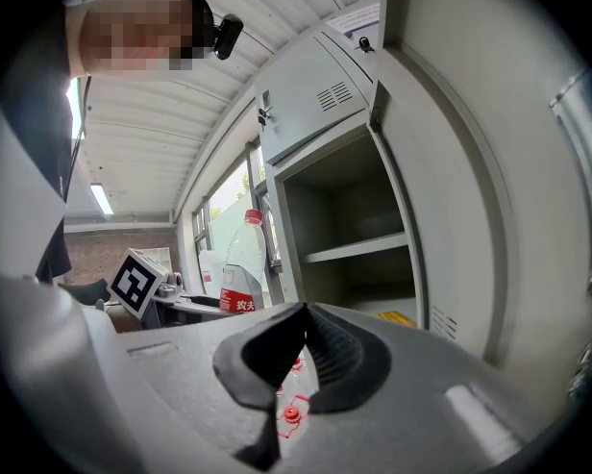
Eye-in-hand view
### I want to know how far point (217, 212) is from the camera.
Around 230 centimetres.

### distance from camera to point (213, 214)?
Around 241 centimetres.

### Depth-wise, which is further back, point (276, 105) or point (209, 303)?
Point (276, 105).

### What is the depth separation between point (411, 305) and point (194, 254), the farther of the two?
Around 267 centimetres.

